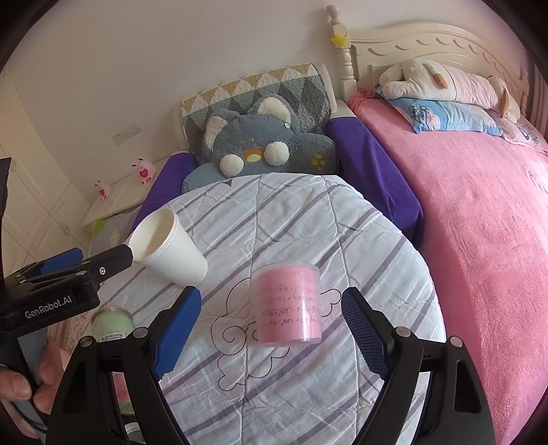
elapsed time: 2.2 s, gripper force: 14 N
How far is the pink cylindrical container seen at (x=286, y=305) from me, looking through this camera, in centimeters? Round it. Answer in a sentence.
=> The pink cylindrical container seen at (x=286, y=305) appears at a camera distance of 16 cm.
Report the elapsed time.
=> 2.2 s
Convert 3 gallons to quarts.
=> 12 quarts
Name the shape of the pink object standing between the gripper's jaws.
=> A cylinder
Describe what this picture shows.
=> A black gripper reaches over a striped cloth with a pink container and a white cup on it, beside a bed with pink bedding and a grey plush cushion.
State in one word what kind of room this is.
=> Bedroom
